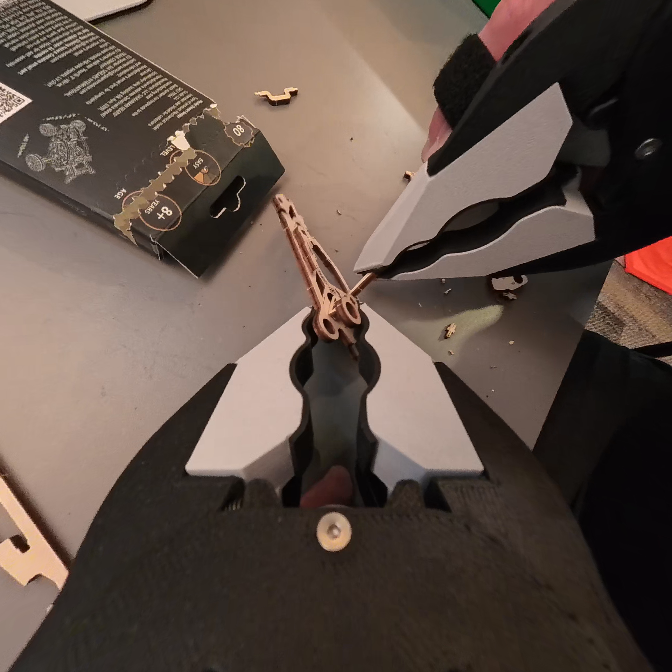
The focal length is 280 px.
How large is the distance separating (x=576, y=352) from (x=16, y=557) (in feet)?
1.08

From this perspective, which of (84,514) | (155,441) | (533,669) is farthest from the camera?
(84,514)

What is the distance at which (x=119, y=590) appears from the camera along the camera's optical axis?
0.140 ft

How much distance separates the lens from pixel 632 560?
5.91 inches

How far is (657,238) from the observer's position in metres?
0.11

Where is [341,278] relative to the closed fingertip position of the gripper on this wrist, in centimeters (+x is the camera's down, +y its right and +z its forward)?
(-1.9, 0.3, 1.6)

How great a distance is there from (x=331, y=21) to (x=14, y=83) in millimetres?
238

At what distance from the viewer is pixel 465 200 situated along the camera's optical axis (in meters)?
0.11

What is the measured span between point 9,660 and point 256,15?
0.39 m

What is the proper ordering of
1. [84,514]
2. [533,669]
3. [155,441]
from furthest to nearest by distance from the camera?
[84,514], [155,441], [533,669]

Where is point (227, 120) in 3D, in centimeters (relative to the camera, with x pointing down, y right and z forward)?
(-14.4, -7.3, 18.9)

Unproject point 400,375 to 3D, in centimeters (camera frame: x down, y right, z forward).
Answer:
(1.2, 2.0, 8.9)

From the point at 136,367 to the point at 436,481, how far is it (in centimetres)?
14.2

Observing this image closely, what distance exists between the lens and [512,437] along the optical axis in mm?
70

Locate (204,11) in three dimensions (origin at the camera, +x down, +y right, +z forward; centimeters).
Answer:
(-24.2, -9.8, 21.0)

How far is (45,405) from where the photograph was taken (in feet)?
0.41

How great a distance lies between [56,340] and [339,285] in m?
0.14

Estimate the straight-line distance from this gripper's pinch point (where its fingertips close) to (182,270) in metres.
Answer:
0.09

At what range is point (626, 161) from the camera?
0.09 m

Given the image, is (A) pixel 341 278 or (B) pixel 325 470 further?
(A) pixel 341 278

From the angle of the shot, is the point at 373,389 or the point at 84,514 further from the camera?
the point at 84,514

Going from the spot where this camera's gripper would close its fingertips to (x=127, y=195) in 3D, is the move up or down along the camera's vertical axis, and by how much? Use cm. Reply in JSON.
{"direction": "up", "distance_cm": 4.9}

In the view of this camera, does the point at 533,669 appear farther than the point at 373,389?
No

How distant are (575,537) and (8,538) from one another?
7.27 inches

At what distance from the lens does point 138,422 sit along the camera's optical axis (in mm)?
131

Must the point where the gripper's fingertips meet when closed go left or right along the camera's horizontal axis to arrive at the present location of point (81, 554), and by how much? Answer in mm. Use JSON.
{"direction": "left", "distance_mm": 45}

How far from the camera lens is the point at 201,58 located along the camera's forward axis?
0.20 metres
